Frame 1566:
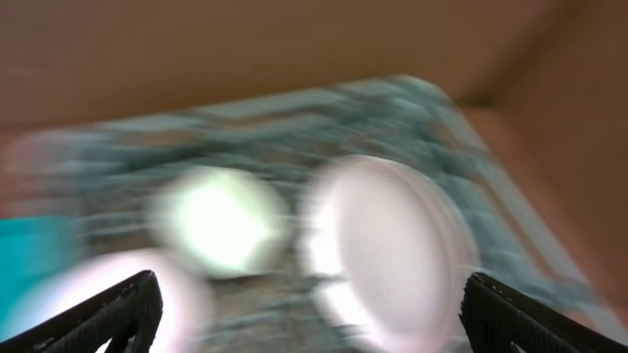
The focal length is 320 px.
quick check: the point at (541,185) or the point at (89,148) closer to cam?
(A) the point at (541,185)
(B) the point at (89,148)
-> B
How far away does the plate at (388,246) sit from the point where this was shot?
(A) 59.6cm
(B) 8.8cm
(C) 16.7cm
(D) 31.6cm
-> D
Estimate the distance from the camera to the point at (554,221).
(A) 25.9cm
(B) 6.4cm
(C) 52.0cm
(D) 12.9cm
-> C
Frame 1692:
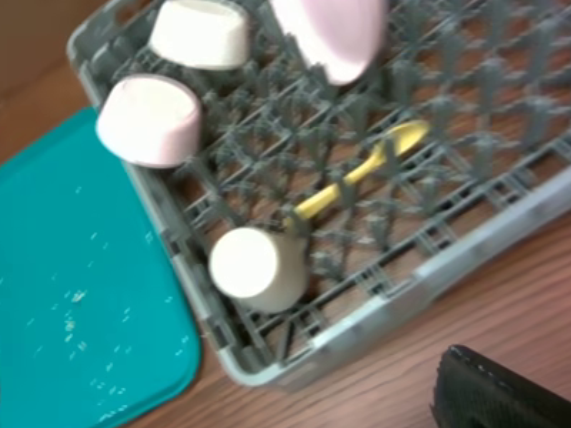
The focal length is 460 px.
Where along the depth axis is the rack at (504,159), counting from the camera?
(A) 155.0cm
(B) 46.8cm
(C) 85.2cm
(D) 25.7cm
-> B
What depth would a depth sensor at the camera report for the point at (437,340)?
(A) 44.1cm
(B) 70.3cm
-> A
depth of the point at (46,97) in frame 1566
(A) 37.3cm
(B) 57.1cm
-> A
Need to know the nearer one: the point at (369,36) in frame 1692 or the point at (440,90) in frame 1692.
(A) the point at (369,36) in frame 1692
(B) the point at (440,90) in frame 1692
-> A
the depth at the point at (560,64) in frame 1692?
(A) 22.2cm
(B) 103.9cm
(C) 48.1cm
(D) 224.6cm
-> C
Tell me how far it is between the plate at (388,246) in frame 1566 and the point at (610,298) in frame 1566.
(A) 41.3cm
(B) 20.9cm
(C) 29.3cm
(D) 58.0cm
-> A
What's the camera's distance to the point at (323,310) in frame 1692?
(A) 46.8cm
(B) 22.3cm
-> A
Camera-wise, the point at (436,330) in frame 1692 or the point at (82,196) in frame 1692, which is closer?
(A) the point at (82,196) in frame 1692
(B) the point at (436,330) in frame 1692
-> B
